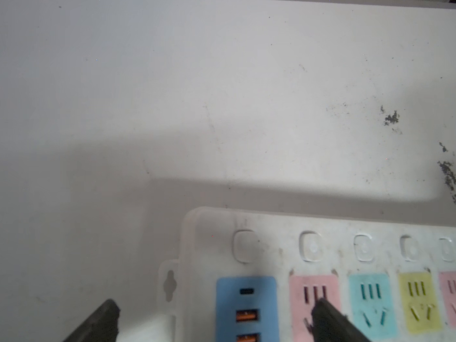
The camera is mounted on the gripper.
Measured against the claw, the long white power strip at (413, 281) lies right.
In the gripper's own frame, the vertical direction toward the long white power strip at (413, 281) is down.
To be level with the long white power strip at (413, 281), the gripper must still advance 42 mm.
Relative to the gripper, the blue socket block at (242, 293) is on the right.
